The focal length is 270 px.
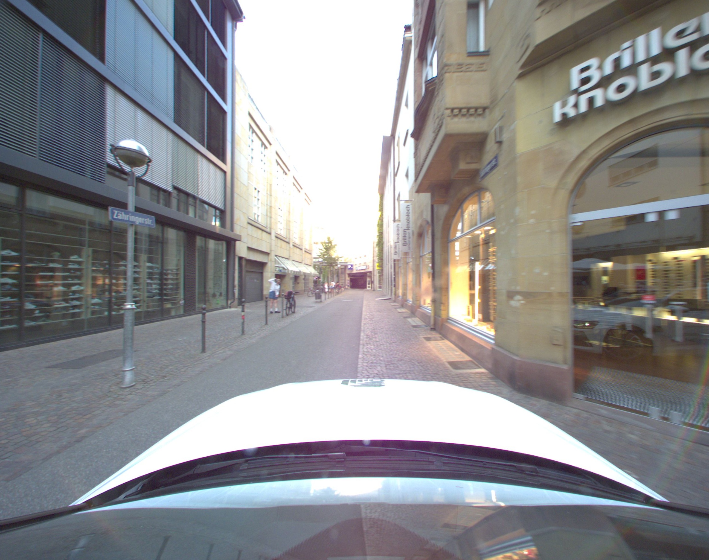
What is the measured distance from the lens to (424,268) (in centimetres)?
1131

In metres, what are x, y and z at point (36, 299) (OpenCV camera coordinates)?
(-7.85, 0.51, 6.45)

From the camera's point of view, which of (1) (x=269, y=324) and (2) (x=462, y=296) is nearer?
(2) (x=462, y=296)

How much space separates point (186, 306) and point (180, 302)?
38 cm

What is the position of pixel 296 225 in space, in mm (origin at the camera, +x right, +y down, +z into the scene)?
(-7247, -5991, 30710)

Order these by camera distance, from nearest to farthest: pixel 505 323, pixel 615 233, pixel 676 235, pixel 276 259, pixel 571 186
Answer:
pixel 571 186
pixel 505 323
pixel 676 235
pixel 615 233
pixel 276 259

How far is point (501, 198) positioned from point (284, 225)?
24363 millimetres

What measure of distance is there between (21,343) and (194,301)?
19.8 ft

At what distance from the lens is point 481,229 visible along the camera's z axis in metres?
5.58

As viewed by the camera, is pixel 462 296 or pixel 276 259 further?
pixel 276 259

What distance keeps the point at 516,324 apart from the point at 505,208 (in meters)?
1.65

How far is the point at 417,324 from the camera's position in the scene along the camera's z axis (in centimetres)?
893

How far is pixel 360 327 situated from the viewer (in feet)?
29.1

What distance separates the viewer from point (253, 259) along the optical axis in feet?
62.0

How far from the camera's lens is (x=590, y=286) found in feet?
38.1

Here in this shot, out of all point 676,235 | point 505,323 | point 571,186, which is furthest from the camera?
point 676,235

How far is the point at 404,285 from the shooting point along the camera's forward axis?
15214 mm

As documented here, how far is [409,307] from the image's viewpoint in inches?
522

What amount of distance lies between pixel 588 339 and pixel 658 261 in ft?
9.39

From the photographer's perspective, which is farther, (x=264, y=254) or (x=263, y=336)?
(x=264, y=254)

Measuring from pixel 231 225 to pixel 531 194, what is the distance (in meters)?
15.1

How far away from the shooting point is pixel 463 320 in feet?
21.4

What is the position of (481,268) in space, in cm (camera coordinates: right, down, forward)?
(270, -23, 589)
